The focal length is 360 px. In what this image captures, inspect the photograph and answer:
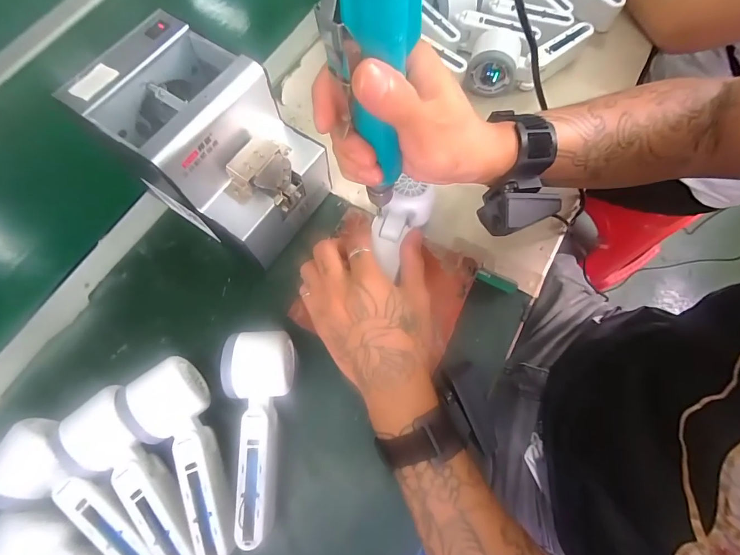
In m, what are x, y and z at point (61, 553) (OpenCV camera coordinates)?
(-0.235, 0.211, 0.274)

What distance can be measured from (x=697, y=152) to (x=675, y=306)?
102.6 centimetres

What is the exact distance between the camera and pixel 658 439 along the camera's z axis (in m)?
0.367

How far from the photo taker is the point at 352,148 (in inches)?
9.03

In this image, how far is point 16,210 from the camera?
3.933 feet

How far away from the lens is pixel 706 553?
0.218 metres

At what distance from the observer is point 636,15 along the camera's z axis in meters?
0.477

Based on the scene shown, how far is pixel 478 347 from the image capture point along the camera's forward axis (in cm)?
36.1

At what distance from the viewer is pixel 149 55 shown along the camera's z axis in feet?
0.982

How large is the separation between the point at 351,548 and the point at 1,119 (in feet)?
4.676

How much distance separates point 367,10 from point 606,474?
44.9cm

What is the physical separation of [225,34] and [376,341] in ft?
3.128

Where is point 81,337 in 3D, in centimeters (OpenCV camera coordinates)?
(-28.8, 6.0, 35.7)

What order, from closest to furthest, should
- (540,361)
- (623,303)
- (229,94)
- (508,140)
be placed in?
1. (508,140)
2. (229,94)
3. (540,361)
4. (623,303)

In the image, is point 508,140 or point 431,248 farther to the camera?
point 431,248

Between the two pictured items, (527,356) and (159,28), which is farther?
(527,356)

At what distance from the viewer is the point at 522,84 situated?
0.456 meters

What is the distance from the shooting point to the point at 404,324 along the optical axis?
27.8 centimetres

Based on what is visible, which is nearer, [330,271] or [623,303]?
[330,271]

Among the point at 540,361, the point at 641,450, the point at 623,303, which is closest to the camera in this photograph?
the point at 641,450

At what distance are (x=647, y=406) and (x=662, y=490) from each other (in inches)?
3.15

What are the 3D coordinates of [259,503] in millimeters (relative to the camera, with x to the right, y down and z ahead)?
(-88, 180, 287)

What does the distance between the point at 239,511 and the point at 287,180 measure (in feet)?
0.923
